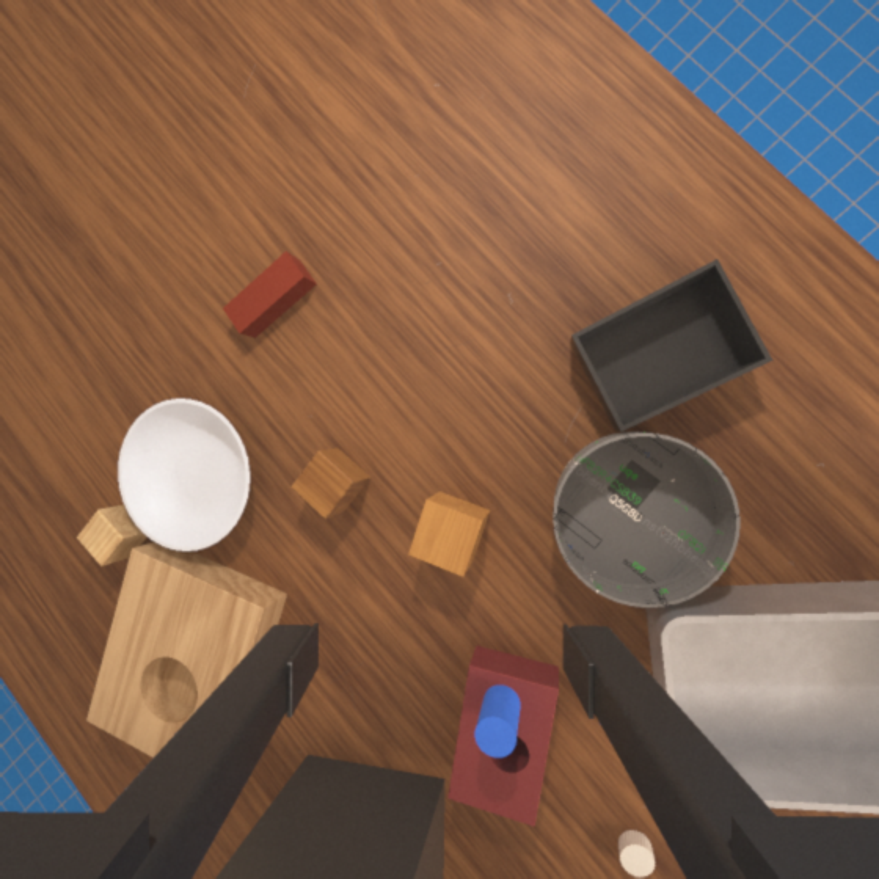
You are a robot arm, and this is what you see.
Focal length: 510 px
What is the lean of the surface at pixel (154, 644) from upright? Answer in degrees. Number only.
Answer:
90
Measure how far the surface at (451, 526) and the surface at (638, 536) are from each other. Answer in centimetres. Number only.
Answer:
12.8
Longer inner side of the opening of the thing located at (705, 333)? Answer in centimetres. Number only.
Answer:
8.9
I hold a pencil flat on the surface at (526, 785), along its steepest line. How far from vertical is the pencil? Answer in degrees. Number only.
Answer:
90
